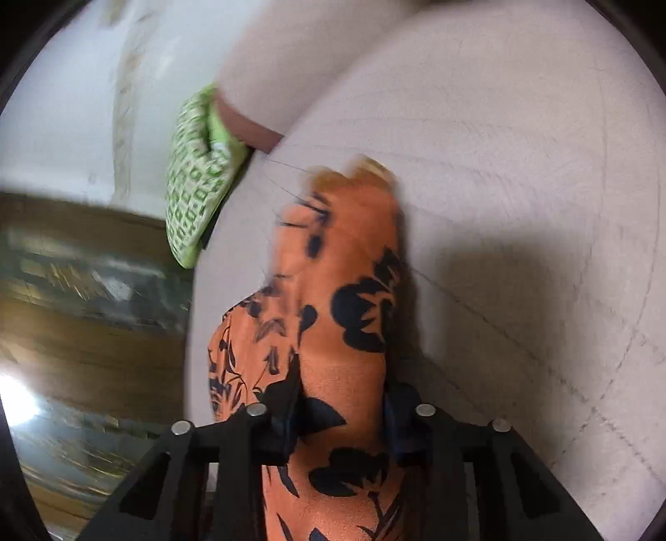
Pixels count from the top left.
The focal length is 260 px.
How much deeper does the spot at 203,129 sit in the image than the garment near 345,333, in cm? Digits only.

35.9

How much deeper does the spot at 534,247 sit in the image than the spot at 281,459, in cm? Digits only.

3.5

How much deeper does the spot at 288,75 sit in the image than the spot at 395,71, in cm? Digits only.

7.3

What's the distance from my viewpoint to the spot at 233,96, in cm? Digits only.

35.1

